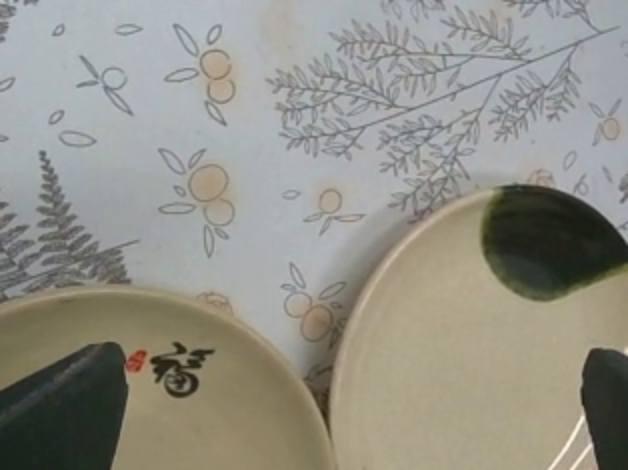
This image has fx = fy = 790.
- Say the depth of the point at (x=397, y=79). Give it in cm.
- 27.5 cm or so.
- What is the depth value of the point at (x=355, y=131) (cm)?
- Roughly 27.0 cm.
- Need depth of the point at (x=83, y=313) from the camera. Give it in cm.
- Maybe 22.3 cm.
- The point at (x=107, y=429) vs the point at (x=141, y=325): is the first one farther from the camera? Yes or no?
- no
